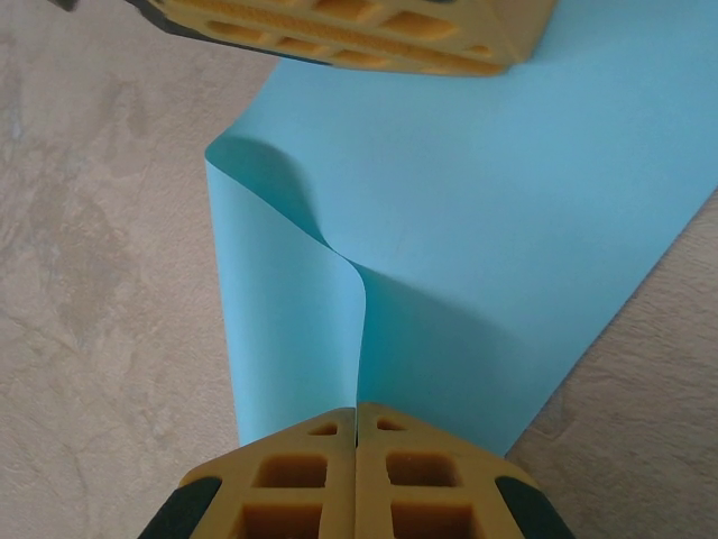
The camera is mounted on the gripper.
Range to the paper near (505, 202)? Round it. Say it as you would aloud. Eight centimetres
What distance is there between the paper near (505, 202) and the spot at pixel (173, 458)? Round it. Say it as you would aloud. Eleven centimetres
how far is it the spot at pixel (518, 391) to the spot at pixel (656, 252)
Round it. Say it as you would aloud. Three centimetres
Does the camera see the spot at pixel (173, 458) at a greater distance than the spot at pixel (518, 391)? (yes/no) Yes
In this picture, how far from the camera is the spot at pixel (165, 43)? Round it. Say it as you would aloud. Fourteen centimetres
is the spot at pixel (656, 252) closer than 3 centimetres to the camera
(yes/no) No
